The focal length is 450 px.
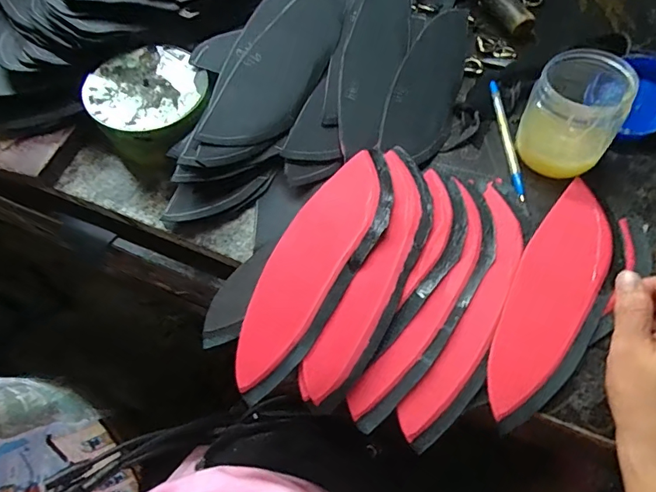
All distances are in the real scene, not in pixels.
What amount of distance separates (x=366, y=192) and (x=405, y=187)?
34mm

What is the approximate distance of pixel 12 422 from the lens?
17.11 inches

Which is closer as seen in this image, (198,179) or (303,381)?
(303,381)

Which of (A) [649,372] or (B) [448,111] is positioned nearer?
(A) [649,372]

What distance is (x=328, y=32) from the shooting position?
43.9 centimetres

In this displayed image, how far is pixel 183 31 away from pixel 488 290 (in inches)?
14.83

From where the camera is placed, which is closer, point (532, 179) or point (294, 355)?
point (294, 355)

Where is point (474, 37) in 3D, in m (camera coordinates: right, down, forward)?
(0.164, -0.233, 0.508)

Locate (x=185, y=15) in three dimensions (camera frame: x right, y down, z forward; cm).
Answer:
(-13.9, -22.5, 44.0)

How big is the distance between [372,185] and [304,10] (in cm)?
19.8

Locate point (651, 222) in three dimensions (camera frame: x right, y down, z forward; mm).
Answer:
(276, -20, 389)

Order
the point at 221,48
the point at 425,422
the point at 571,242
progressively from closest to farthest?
the point at 425,422 → the point at 571,242 → the point at 221,48

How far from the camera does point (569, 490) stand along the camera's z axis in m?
0.477

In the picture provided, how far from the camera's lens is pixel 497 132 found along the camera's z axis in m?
0.446

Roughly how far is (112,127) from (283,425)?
29.4 centimetres

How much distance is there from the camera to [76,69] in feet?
1.290

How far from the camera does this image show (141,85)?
1.278ft

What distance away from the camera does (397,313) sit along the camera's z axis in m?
0.335

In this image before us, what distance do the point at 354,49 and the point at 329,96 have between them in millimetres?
64

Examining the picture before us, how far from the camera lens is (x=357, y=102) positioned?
16.67 inches

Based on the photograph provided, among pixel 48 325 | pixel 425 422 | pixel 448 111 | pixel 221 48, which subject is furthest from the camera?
pixel 48 325

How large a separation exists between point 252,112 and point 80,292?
109.3cm

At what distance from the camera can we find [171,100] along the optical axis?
1.245ft
